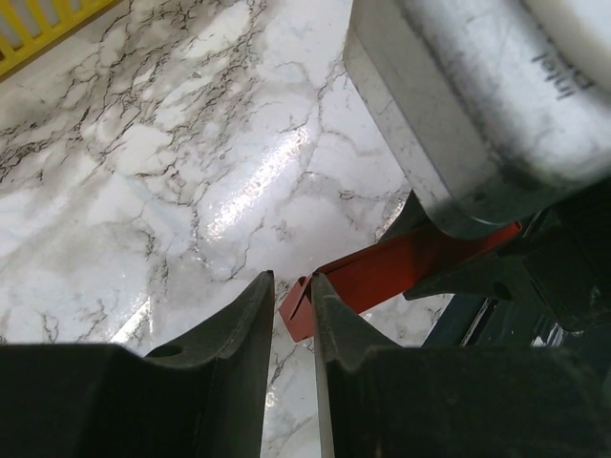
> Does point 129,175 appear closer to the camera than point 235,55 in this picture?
yep
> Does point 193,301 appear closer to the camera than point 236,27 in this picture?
yep
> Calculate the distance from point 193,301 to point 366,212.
Close to 14.9 centimetres.
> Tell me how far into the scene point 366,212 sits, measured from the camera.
30.5 centimetres or so.
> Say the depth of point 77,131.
That's 25.8 centimetres.
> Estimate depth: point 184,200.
That's 26.8 centimetres.
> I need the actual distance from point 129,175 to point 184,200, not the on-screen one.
I'd say 4.2 centimetres.
